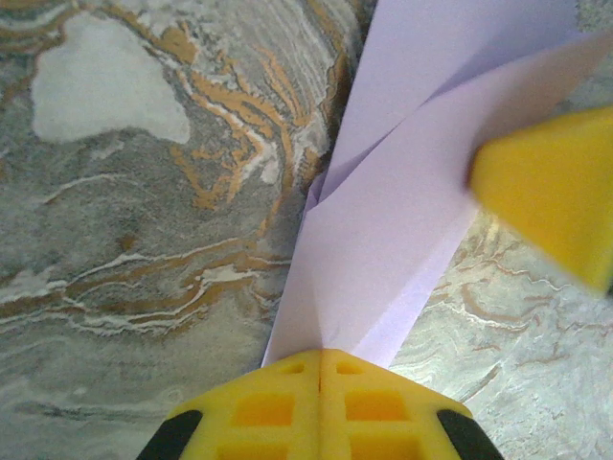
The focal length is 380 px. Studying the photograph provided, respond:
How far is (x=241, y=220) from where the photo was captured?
73mm

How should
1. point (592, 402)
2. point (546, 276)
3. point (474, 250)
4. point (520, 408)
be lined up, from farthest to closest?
point (592, 402) > point (520, 408) > point (546, 276) > point (474, 250)

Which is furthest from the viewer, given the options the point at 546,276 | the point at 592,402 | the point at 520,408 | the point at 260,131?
the point at 592,402

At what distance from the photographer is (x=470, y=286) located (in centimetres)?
11.8

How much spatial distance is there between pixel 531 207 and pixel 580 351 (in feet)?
0.475

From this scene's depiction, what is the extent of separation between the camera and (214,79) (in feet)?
0.206

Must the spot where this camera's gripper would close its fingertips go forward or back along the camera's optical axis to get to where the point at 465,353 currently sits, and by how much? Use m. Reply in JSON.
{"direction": "forward", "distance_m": 0.036}

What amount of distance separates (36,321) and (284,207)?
0.046m

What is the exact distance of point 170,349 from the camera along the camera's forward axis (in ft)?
0.239

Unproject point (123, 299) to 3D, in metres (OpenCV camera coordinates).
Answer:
(-0.033, 0.012, 0.065)

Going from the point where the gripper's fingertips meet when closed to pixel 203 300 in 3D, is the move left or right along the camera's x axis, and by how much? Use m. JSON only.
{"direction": "left", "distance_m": 0.022}

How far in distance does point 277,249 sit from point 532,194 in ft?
0.192

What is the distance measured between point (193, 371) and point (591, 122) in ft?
0.313

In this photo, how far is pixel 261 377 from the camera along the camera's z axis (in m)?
0.075

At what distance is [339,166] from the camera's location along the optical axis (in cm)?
7.9

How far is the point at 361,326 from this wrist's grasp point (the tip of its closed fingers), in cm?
1.6

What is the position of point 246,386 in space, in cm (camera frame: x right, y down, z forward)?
(-1.2, 3.0, 7.1)

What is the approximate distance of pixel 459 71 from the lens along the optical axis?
0.290 feet

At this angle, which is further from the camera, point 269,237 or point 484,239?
point 484,239

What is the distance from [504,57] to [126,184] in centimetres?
9.4

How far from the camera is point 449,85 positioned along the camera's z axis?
8.8cm

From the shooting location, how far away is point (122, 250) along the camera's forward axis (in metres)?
0.063

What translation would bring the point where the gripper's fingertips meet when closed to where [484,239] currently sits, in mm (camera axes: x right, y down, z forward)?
(52, -32, 22)

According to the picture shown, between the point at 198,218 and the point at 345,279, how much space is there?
0.126 feet

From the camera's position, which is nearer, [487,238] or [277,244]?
[277,244]

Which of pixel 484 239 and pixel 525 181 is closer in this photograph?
pixel 525 181

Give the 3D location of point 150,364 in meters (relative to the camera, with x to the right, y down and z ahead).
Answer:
(-0.031, 0.026, 0.072)
